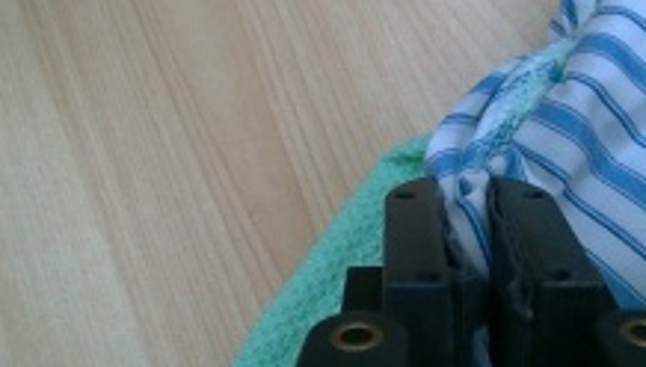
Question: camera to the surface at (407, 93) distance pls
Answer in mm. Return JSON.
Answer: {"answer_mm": 171}

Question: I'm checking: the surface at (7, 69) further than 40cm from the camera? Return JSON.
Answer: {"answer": false}

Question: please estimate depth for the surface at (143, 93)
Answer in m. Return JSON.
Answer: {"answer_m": 0.177}

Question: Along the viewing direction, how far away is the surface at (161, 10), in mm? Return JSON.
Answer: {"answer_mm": 187}

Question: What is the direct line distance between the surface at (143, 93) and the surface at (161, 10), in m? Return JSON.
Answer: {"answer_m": 0.026}

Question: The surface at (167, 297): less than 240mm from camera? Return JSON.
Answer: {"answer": true}

